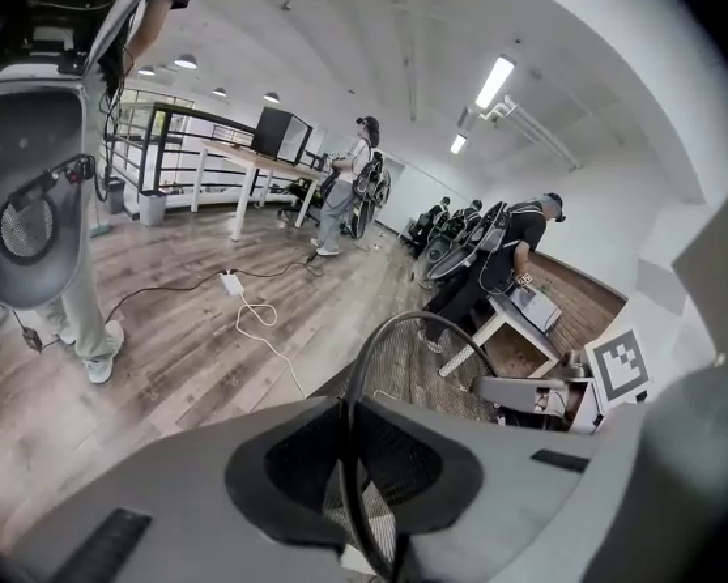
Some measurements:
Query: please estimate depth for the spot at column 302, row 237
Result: 2.46 m
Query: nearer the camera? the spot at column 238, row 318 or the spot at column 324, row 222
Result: the spot at column 238, row 318
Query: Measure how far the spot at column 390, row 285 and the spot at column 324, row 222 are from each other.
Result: 1.14 m
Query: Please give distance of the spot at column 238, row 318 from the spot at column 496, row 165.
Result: 5.99 m
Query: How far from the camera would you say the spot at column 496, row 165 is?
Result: 3.99 m
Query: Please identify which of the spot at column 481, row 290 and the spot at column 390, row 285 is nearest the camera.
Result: the spot at column 481, row 290
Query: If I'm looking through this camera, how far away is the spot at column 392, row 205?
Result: 5.67 m
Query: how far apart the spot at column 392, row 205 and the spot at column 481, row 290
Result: 4.89 m
